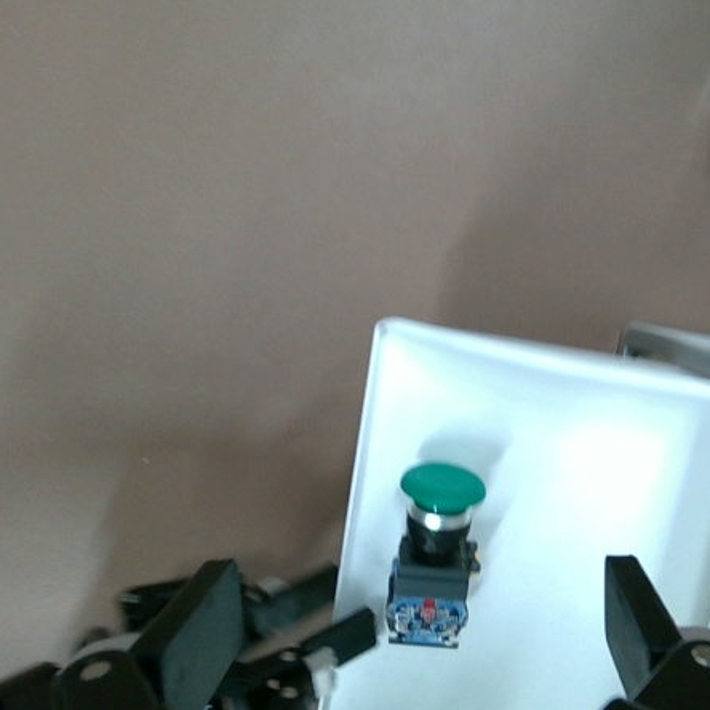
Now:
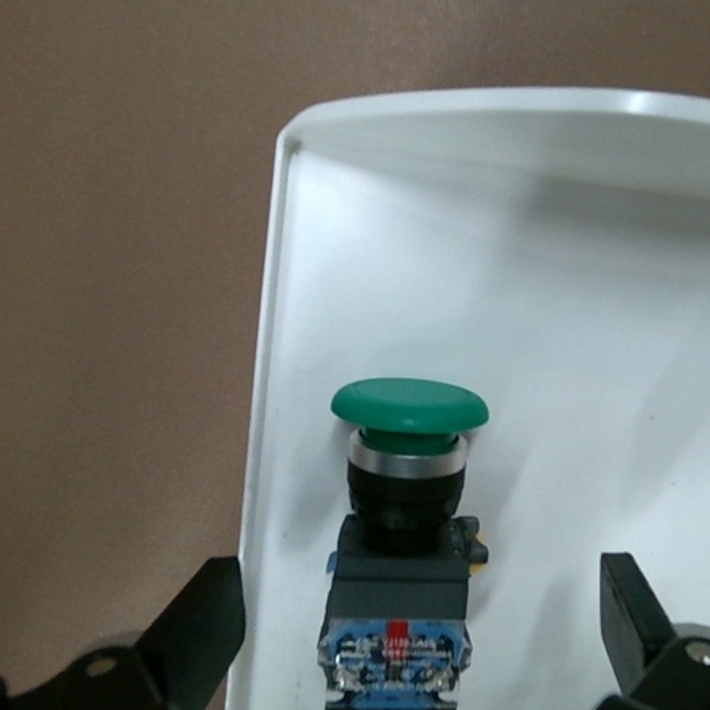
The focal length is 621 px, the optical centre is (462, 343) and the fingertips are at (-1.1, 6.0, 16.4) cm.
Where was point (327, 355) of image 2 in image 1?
[396, 446]
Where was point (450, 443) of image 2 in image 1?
[463, 509]
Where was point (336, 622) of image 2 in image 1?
[396, 597]
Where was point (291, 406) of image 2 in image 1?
[370, 474]
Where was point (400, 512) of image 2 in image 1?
[434, 545]
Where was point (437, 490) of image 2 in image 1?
[455, 534]
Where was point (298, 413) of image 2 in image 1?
[378, 477]
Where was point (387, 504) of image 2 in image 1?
[427, 541]
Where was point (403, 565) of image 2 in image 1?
[433, 570]
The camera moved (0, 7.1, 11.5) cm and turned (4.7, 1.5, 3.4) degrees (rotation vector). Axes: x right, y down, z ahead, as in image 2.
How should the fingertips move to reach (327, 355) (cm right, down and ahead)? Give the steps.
Same point in image 1: (396, 446)
Lens distortion: small
With the camera's turn undone = (396, 446) rotated by (-4.7, -1.5, -3.4) degrees = (386, 504)
Parallax in y = 504 − 355 = 149 px
Pixels from centre = 504 − 343 = 161 px
Depth = (focal length × move down − pixels from centre × move ahead) / parallax = (621 × 7.1 − 161 × 11.5) / 149 = (4409.1 − 1851.5) / 149 = 2557.6 / 149 = 17.2 cm
Right of the camera = (x − centre x) × depth / focal length = (327 − 462) × 17.2 / 621 = -3.7 cm
Down from the camera = (y − centre y) × depth / focal length = (355 − 343) × 17.2 / 621 = 0.3 cm
Offset = (right, down, depth) − fingertips = (-3.7, 0.3, 17.2) − (-1.1, 6.0, 16.4) = (-2.6, -5.7, 0.8) cm
Would the fingertips close on that exact spot? no
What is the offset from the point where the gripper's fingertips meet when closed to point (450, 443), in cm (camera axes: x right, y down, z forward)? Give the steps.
Same point in image 1: (463, 509)
Lens distortion: small
With the camera's turn undone = (463, 509) rotated by (-4.7, -1.5, -3.4) degrees = (458, 565)
Parallax in y = 565 − 443 = 122 px
Pixels from centre = 565 − 343 = 222 px
Depth = (focal length × move down − pixels from centre × move ahead) / parallax = (621 × 7.1 − 222 × 11.5) / 122 = (4409.1 − 2553) / 122 = 1856.1 / 122 = 15.2 cm
Right of the camera = (x − centre x) × depth / focal length = (450 − 462) × 15.2 / 621 = -0.3 cm
Down from the camera = (y − centre y) × depth / focal length = (443 − 343) × 15.2 / 621 = 2.4 cm
Offset = (right, down, depth) − fingertips = (-0.3, 2.4, 15.2) − (-1.1, 6.0, 16.4) = (0.8, -3.6, -1.2) cm
Would the fingertips close on that exact spot? no
